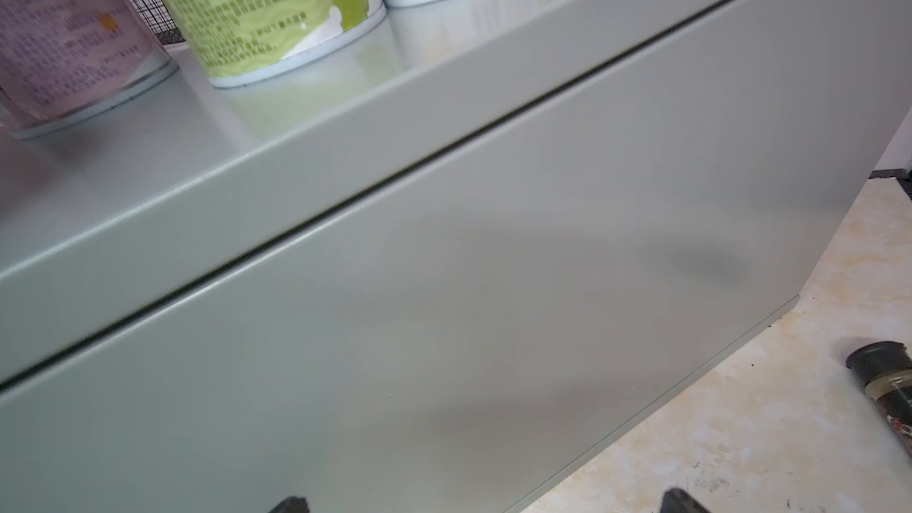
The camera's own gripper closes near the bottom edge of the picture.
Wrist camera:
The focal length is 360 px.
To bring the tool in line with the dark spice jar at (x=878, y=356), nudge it right.
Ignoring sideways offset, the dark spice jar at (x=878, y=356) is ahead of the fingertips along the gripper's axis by 19.8 cm.
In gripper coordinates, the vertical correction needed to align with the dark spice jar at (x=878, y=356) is 9.3 cm down.
